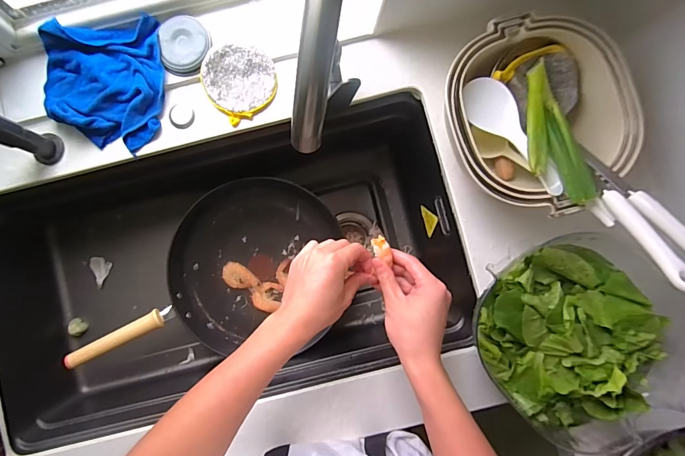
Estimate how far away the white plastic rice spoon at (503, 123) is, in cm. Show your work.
Edges: (485, 77), (555, 196)
Physical size across the view ~ 17.2 cm
Size in the image = sqrt((555 - 485)**2 + (196 - 77)**2) = 138 px
Focal length ~ 380 px
Distance from the camera = focal length * physical size / size in the image = 380 * 17.2 / 138 = 47.4 cm
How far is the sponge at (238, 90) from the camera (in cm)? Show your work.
Edges: (234, 44), (234, 127)
Physical size across the view ~ 12.0 cm
Size in the image = 127 - 44 = 83 px
Distance from the camera = focal length * physical size / size in the image = 380 * 12.0 / 83 = 54.9 cm
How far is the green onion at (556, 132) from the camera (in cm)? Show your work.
Edges: (529, 70), (588, 206)
Physical size across the view ~ 17.6 cm
Size in the image = sqrt((588 - 529)**2 + (206 - 70)**2) = 148 px
Distance from the camera = focal length * physical size / size in the image = 380 * 17.6 / 148 = 45.2 cm
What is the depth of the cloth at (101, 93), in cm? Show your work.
Edges: (132, 21), (132, 154)
Physical size across the view ~ 18.6 cm
Size in the image = 154 - 21 = 133 px
Distance from the camera = focal length * physical size / size in the image = 380 * 18.6 / 133 = 53.1 cm
